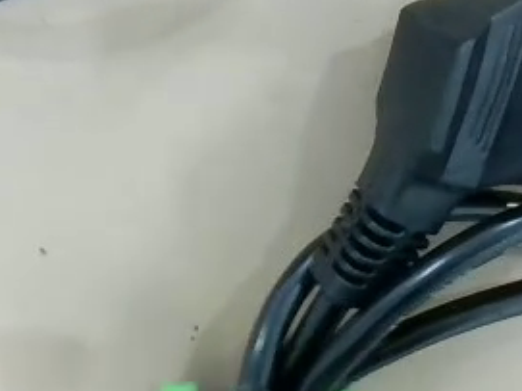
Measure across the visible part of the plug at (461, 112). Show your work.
Real size: about 3.2 cm
Edges: (410, 7), (497, 185)
Size in the image = sqrt((497 - 410)^2 + (185 - 7)^2) = 198 px
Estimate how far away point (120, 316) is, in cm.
14.9
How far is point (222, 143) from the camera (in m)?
0.14
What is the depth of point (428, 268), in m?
0.12
